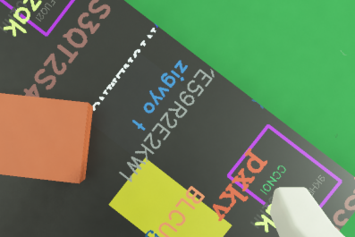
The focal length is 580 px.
how far left-right is the block relative to the hand
In millimeters, please.
36 to the left
Please estimate how far the block lies ahead of the gripper tips along its pointing axis. In millimeters, please. Leave out the unit.
72
